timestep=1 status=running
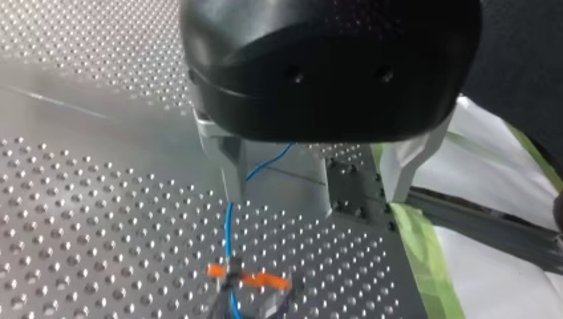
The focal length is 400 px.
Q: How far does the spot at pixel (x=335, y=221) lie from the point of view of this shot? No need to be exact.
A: I'd estimate 46 centimeters.
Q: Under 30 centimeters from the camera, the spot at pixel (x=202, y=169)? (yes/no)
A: no
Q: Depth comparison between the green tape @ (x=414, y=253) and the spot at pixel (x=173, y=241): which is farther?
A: The green tape @ (x=414, y=253) lies farther out.
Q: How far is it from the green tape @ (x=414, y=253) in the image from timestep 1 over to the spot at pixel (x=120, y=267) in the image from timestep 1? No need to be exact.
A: They're about 32 centimeters apart.
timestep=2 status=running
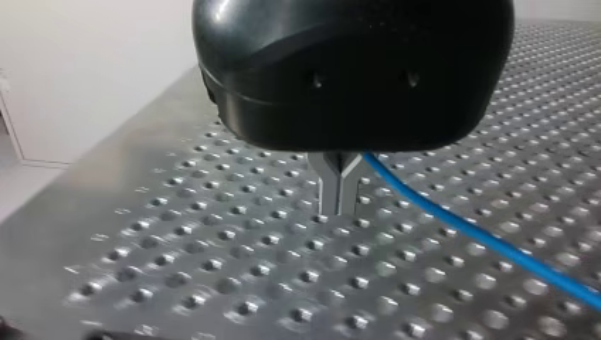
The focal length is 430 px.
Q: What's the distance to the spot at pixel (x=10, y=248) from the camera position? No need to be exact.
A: Its depth is about 18 centimeters.
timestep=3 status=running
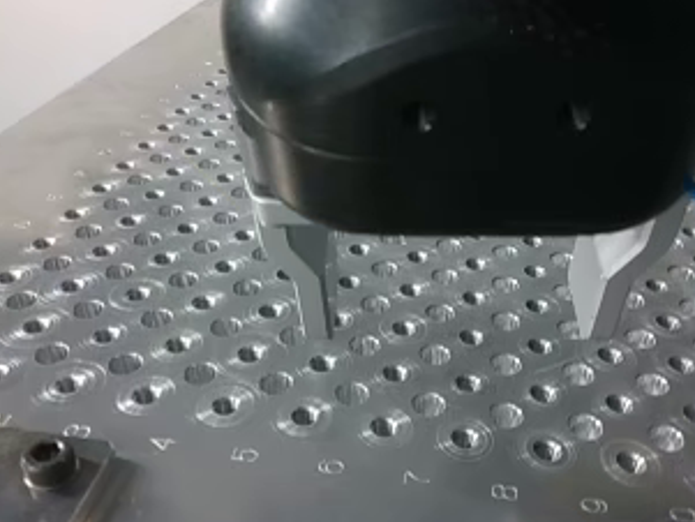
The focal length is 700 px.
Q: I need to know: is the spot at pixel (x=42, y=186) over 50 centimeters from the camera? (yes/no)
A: no
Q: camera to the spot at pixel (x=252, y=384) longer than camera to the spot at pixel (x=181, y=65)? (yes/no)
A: no
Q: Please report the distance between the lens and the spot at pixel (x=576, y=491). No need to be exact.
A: It's about 16 centimeters away.
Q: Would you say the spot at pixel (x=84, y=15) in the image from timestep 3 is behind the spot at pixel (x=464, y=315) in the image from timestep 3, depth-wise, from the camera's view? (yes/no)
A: yes
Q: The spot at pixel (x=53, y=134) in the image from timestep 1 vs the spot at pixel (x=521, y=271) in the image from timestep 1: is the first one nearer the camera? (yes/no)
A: yes
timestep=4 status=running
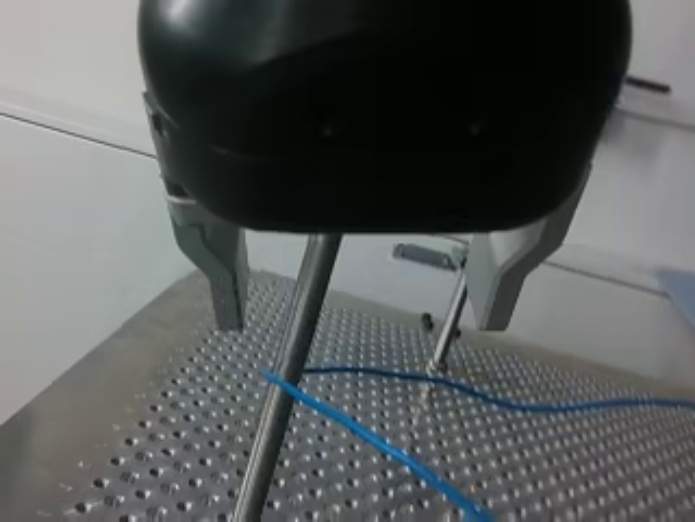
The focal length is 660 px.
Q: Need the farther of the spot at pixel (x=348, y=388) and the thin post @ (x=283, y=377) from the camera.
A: That's the spot at pixel (x=348, y=388).
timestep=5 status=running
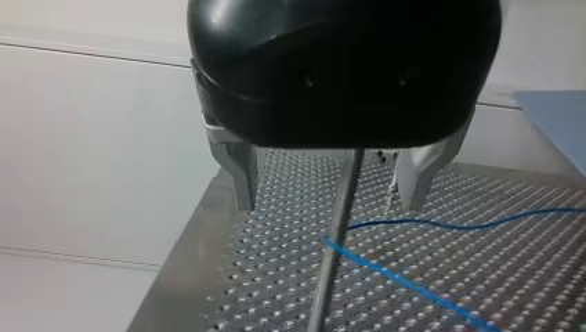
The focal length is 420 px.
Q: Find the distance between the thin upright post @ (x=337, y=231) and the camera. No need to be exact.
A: It's roughly 26 centimeters from the lens.
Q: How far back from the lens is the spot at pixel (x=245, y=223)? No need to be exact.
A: Its depth is about 46 centimeters.
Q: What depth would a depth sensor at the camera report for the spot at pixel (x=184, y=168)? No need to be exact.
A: Depth: 128 centimeters.
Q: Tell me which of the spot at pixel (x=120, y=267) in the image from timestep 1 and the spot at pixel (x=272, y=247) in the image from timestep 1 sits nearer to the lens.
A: The spot at pixel (x=120, y=267) in the image from timestep 1, by the look of it.
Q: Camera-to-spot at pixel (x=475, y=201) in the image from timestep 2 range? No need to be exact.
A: Depth: 23 centimeters.
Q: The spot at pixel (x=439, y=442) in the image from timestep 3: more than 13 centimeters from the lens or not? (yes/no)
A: yes
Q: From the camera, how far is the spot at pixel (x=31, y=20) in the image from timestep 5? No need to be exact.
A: 117 centimeters, roughly.
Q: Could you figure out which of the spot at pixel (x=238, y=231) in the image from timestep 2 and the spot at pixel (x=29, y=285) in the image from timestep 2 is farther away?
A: The spot at pixel (x=238, y=231) in the image from timestep 2 is deeper.
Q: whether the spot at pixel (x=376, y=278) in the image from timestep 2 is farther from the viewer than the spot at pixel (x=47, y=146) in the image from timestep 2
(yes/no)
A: no
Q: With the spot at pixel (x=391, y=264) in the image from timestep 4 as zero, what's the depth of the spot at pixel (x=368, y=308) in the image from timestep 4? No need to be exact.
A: Close to -50 centimeters.
